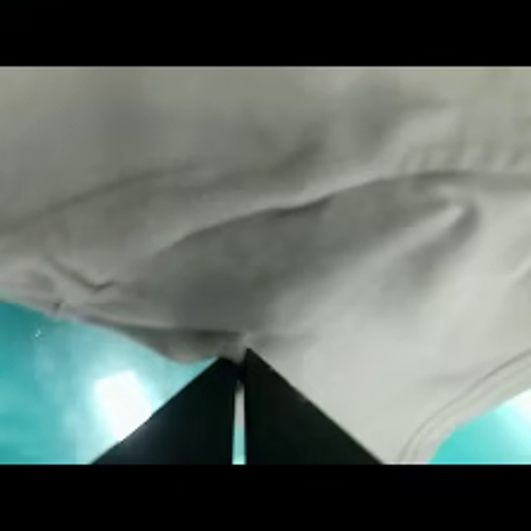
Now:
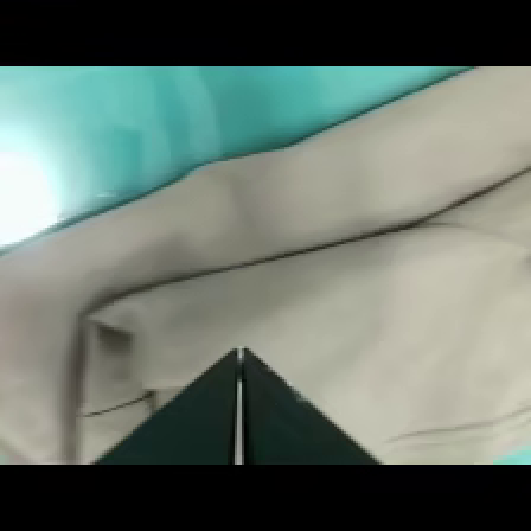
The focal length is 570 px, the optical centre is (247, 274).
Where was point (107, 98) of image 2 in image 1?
out of view
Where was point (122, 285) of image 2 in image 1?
out of view
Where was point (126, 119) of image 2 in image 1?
out of view
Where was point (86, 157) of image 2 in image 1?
out of view
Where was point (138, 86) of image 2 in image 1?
out of view
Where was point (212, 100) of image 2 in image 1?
out of view
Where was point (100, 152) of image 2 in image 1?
out of view
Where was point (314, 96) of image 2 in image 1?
out of view
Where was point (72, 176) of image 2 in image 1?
out of view
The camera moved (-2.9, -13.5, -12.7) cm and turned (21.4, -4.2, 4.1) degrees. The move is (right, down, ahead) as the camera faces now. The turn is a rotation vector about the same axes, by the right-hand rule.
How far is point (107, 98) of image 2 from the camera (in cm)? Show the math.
In image 1: out of view, so can't triangulate
Depth by eye ≈ 22.1 cm
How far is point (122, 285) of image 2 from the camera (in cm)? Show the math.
In image 1: out of view, so can't triangulate
Depth by eye ≈ 23.4 cm
